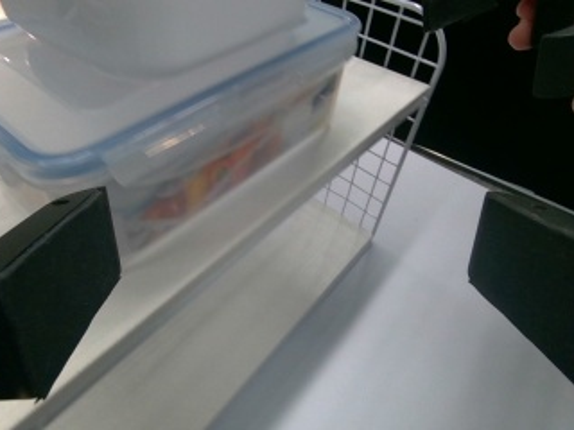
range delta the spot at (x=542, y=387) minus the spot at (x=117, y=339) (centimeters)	21.8
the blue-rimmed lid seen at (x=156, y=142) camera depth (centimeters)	13.9
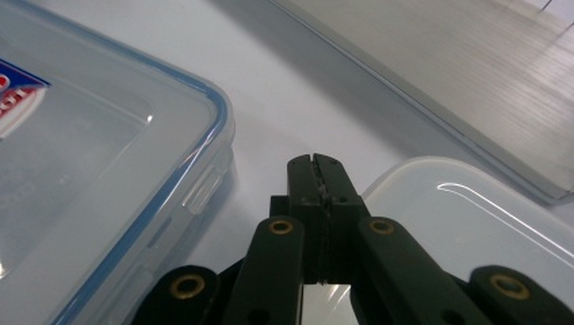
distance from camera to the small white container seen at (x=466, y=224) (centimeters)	17.0
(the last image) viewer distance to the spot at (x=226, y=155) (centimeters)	18.8
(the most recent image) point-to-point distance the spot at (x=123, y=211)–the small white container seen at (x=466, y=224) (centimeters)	19.9
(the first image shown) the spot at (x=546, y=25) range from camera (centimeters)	21.2
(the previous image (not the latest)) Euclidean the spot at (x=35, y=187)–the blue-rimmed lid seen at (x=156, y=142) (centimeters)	4.3
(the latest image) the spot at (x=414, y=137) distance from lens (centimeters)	19.8
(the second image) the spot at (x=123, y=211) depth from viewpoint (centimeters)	17.1
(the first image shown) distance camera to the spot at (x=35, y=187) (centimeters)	12.4
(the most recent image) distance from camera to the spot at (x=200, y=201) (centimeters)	17.2
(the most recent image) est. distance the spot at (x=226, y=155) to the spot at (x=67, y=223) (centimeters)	9.8
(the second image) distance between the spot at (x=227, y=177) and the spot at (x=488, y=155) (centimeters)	16.5
